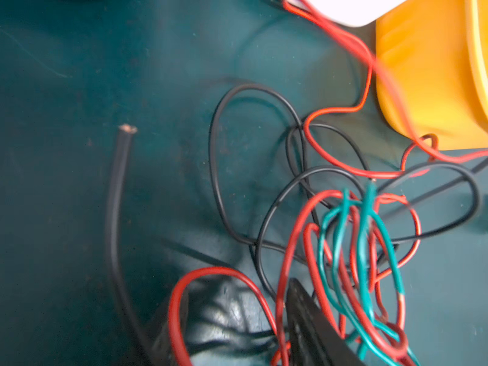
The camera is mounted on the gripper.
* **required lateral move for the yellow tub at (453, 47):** Right.
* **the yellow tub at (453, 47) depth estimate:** 0.131 metres.
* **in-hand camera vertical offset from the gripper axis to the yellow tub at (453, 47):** 0.098 metres up.
